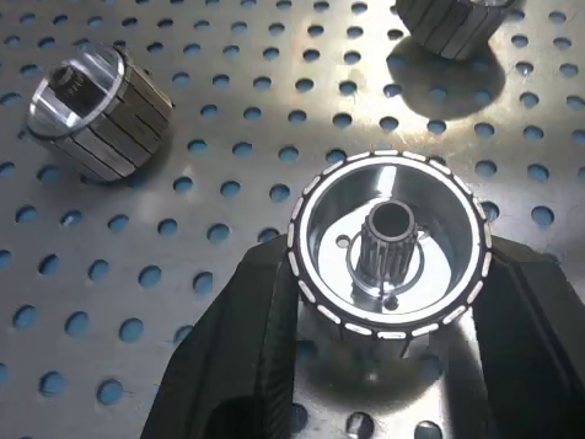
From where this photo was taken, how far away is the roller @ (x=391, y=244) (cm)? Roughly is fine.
approximately 9 cm
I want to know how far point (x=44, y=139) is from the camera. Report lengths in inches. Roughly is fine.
approximately 5 in
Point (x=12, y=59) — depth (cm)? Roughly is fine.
approximately 20 cm
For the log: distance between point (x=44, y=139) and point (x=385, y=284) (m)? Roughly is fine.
approximately 0.10 m
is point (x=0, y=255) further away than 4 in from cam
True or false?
true
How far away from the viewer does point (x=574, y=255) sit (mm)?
approximately 121 mm
